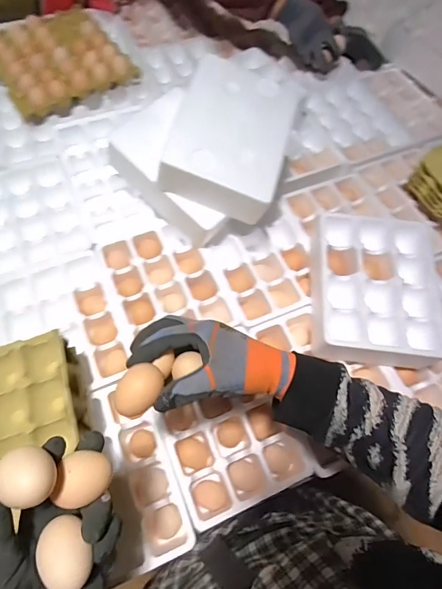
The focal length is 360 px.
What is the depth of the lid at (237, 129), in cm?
59.3
